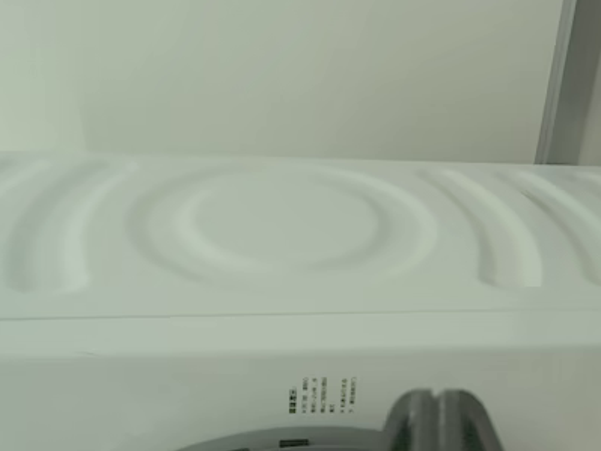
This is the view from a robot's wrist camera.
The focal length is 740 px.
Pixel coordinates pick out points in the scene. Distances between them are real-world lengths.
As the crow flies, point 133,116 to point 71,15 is 12.7 cm.
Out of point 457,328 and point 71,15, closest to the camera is point 457,328.
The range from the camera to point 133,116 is 103.5 cm.
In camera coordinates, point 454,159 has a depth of 103.1 cm.
